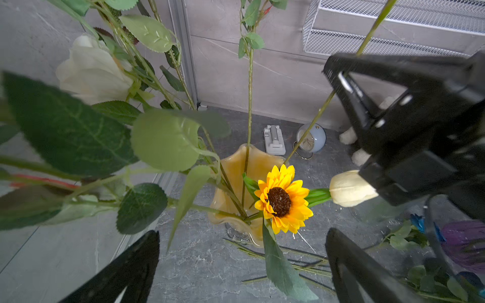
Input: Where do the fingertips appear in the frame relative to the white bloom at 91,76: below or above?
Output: below
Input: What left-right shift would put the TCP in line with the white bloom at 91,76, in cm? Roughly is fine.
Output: 14 cm left
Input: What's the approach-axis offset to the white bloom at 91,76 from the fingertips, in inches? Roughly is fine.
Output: 4 in
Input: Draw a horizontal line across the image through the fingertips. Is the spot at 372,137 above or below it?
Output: above
